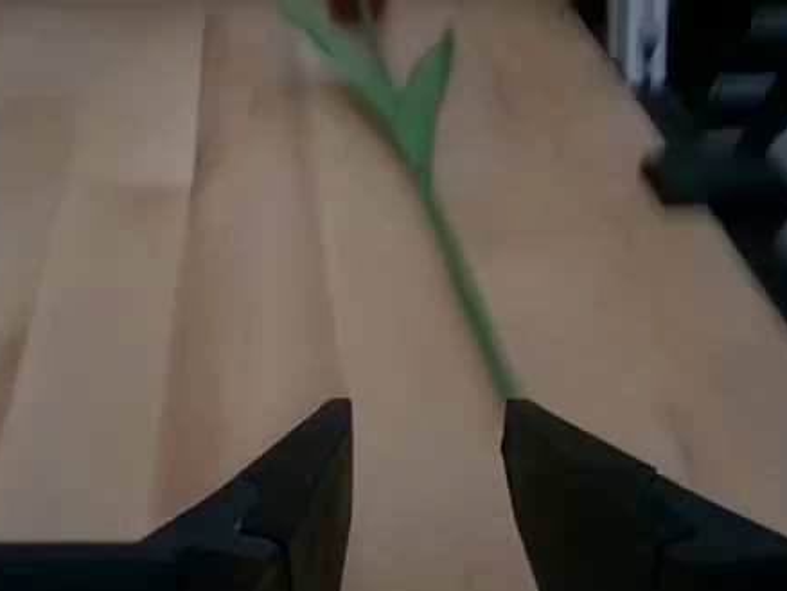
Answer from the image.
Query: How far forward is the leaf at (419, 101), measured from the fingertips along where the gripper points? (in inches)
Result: 6.5
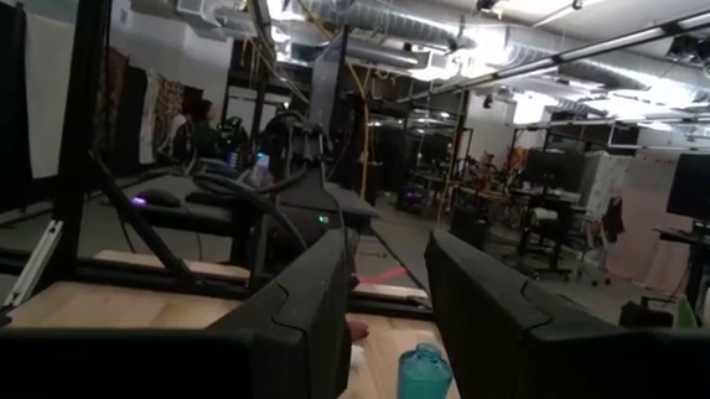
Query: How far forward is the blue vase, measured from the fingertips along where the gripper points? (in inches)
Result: 11.0
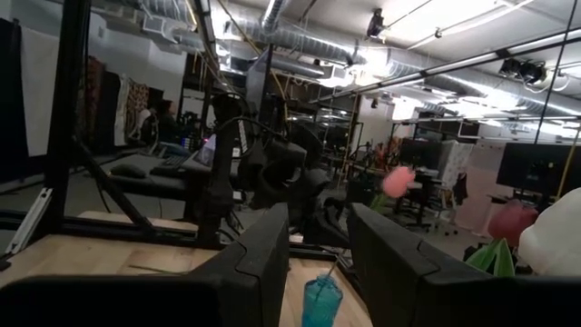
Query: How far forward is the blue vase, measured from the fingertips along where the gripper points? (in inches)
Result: 11.7
